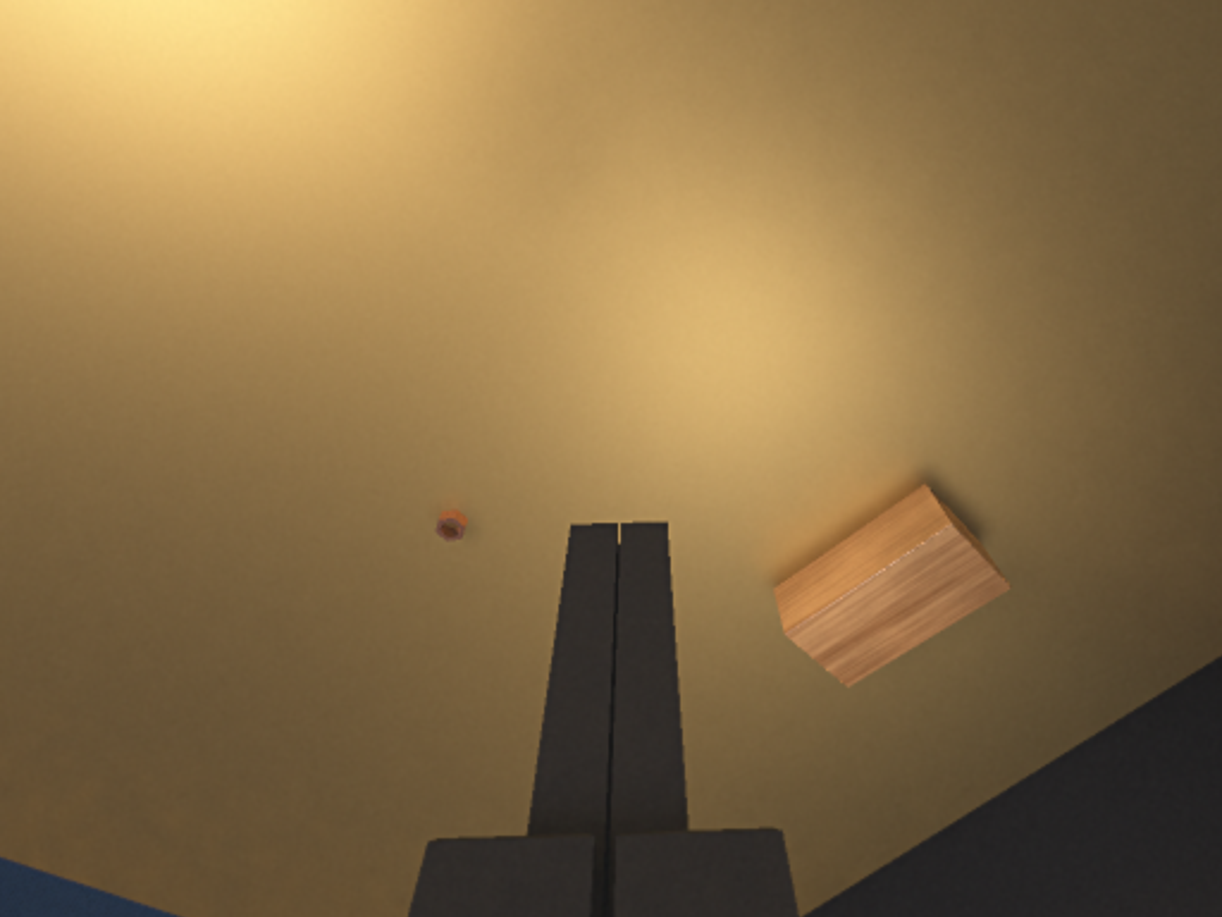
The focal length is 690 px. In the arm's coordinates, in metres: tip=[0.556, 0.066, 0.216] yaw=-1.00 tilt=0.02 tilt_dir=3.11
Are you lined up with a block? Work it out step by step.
Block: at (889, 588)
Spot straight below the gripper: (631, 318)
Error right in the picture ≈ 0.113 m
Error up in the picture ≈ -0.119 m
Picture right, in the arm's axes = (cos(yaw), sin(yaw)) = (cos(-1.00), sin(-1.00)) = (0.540, -0.841)
Picture up, in the arm's axes = (-sin(yaw), cos(yaw)) = (0.841, 0.540)
Move = error right * picture right + error up * picture up = 0.113 * (0.540, -0.841) + (-0.119) * (0.841, 0.540) = (-0.039, -0.159) m
Target = tip + move = (0.556, 0.066) + (-0.039, -0.159) = (0.517, -0.093) m
Length of the move = sqrt((-0.039)^2 + (-0.159)^2) = 0.164 m
Lined up (within 0.02 m)? 0.164 >= 0.02, so no
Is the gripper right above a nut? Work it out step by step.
Nut: at (452, 531)
Spot straight below the gripper: (631, 318)
Error right in the picture ≈ -0.089 m
Error up in the picture ≈ -0.103 m
Picture right, in the arm's axes = (cos(yaw), sin(yaw)) = (cos(-1.00), sin(-1.00)) = (0.540, -0.841)
Picture up, in the arm's axes = (-sin(yaw), cos(yaw)) = (0.841, 0.540)
Move = error right * picture right + error up * picture up = -0.089 * (0.540, -0.841) + (-0.103) * (0.841, 0.540) = (-0.135, 0.019) m
Target = tip + move = (0.556, 0.066) + (-0.135, 0.019) = (0.421, 0.085) m
Length of the move = sqrt((-0.135)^2 + 0.019^2) = 0.136 m
Lined up (within 0.02 m)? 0.136 >= 0.02, so no
